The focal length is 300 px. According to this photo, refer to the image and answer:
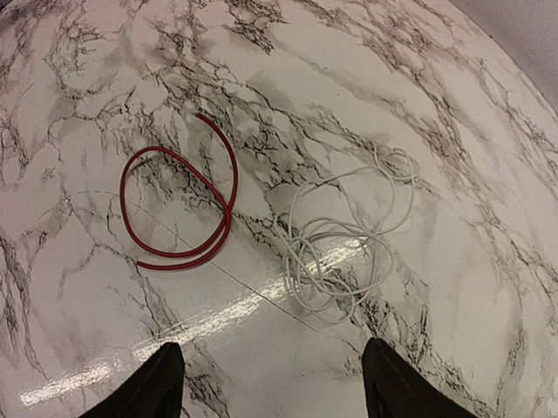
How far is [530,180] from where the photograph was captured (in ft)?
0.72

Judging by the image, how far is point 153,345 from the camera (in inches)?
6.94

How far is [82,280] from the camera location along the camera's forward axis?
0.19m

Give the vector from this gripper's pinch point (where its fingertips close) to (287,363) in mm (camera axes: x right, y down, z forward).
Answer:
(9, 48, 81)

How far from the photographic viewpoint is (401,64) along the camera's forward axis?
0.26 metres

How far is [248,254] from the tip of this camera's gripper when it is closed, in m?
0.11

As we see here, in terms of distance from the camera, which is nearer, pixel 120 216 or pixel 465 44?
pixel 120 216

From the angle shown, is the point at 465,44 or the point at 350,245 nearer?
the point at 350,245

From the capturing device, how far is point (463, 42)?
0.29m

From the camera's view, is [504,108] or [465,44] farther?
[465,44]

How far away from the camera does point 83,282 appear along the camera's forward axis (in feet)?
0.62

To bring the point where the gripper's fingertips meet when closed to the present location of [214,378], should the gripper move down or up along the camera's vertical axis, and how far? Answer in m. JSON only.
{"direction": "down", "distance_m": 0.059}

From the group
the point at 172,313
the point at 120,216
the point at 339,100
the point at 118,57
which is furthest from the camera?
the point at 118,57

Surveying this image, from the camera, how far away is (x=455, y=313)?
183mm

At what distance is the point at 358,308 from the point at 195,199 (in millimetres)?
136

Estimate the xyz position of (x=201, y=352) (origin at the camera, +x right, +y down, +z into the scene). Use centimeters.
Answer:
(-4.5, 9.4, 17.6)

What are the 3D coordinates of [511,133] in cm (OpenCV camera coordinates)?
(25.1, -7.7, 23.9)

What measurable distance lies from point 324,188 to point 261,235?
0.06 m

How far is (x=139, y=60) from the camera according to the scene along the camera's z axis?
0.26 meters

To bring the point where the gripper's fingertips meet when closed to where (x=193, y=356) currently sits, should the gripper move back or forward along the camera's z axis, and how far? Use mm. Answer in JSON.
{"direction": "forward", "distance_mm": 81}

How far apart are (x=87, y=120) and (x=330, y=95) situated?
22.5 centimetres

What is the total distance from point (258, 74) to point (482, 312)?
0.27 metres

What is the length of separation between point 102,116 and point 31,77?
16.4 cm

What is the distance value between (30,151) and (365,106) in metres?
0.32

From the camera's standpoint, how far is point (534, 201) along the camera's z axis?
0.700 feet

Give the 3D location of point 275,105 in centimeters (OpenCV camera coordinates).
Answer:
(0.3, -8.4, 24.0)

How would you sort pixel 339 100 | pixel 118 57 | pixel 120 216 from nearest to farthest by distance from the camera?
pixel 120 216
pixel 339 100
pixel 118 57
